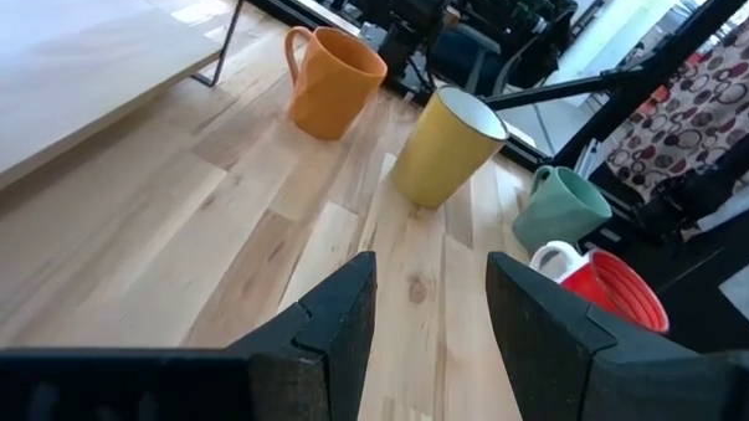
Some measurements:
When the green mug @ column 567, row 210 is pulled away from the orange mug @ column 338, row 78, which side of the green mug @ column 567, row 210 goes last, right or left?
(A) right
(B) left

B

Suppose the image is a map with north at the bottom. Is the orange mug @ column 338, row 78 north of the green mug @ column 567, row 210?
(A) no
(B) yes

A

Should the gripper head left in the camera's view if it wants to get sideways closer to the orange mug @ column 338, row 78?
(A) yes
(B) no

A

